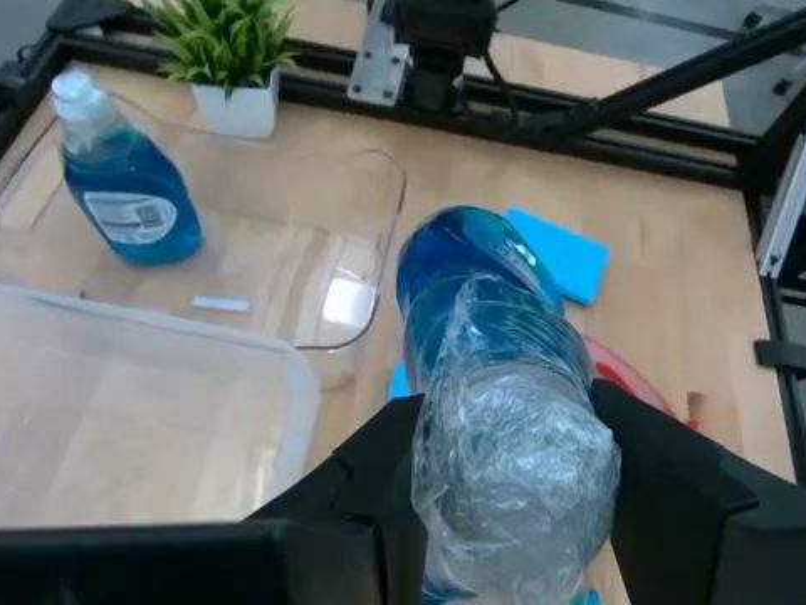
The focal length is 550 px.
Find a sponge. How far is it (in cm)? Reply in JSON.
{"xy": [570, 252], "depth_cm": 50.6}
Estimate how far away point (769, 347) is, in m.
0.50
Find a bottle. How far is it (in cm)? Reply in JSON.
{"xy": [125, 182], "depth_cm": 37.0}
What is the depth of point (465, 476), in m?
0.08
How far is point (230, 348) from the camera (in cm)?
28.8
